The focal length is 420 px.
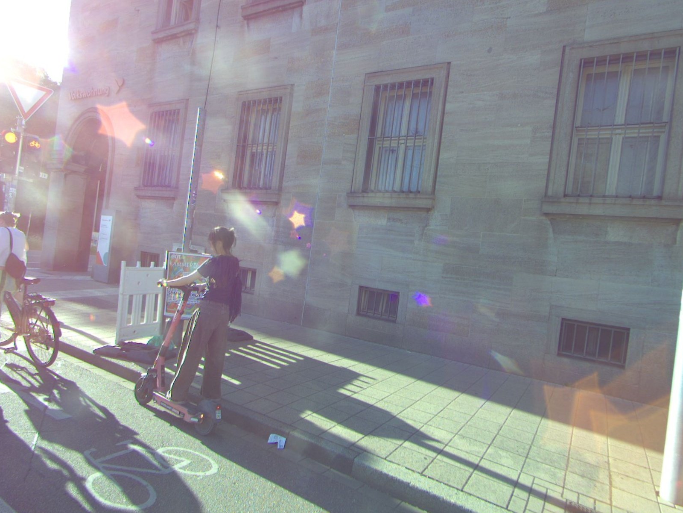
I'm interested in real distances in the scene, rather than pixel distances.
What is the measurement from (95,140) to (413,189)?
11.7m

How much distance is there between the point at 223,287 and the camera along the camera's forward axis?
3.87m

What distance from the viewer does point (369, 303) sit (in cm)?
786

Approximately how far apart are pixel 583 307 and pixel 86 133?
14.7 metres

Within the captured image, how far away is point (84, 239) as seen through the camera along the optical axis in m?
14.5

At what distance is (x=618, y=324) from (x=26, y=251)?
752 centimetres

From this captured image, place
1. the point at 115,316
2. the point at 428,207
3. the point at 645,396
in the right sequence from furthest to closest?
the point at 115,316
the point at 428,207
the point at 645,396

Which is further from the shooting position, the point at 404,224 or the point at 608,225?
the point at 404,224

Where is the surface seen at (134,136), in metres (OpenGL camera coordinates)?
(-5.75, 3.21, -11.79)

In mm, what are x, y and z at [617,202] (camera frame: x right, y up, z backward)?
(3717, 693, -5705)

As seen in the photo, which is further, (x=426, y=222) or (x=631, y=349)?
(x=426, y=222)

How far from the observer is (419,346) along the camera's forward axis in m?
7.05

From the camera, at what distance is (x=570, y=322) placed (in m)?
6.09

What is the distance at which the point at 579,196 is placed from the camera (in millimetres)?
6106

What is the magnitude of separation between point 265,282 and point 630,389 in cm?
651

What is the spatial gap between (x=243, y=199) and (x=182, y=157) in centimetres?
255

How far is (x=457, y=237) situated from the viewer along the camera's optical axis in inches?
272

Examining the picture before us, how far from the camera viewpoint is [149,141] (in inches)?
448

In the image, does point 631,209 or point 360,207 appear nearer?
point 631,209

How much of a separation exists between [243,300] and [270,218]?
4.98 meters

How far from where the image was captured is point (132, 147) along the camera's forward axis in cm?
1175

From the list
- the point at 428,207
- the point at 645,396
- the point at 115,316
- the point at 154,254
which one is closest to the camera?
the point at 645,396

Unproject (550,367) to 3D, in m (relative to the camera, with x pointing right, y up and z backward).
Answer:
(3.02, -1.53, -6.05)
